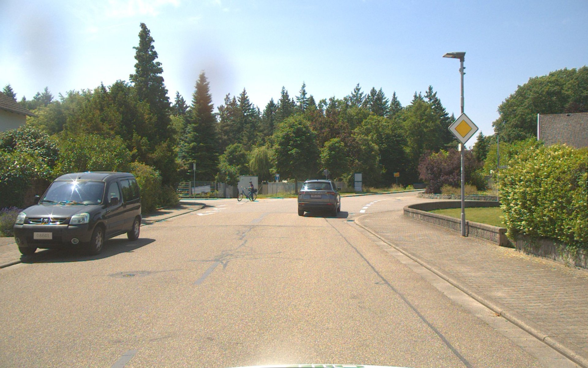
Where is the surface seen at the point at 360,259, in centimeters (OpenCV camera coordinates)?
(124, 150, 994)

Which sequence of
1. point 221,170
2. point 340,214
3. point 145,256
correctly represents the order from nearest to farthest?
1. point 145,256
2. point 340,214
3. point 221,170

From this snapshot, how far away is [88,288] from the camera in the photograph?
24.0 feet

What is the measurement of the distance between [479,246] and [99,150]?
14.3 m

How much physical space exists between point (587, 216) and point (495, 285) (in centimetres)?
194

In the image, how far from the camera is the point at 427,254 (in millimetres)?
10479

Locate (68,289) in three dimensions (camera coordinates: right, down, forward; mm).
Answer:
(-3407, 1530, 7300)

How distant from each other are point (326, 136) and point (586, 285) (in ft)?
208

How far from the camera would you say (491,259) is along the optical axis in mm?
9522

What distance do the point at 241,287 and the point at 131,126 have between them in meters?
25.6

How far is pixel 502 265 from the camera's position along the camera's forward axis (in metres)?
8.91

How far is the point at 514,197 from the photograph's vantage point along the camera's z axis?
1007 centimetres

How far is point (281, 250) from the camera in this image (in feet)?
36.5

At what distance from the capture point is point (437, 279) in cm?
800

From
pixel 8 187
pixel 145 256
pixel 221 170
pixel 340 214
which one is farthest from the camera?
pixel 221 170

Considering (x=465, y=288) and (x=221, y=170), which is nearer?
(x=465, y=288)

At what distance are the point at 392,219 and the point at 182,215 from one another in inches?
412

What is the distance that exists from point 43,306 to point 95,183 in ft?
19.1

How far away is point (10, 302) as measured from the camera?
658 centimetres

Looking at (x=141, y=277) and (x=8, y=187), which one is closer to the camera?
(x=141, y=277)

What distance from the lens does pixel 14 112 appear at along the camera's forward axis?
3080 centimetres

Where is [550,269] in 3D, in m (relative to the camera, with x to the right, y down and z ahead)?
(4.17, 1.39, 8.20)
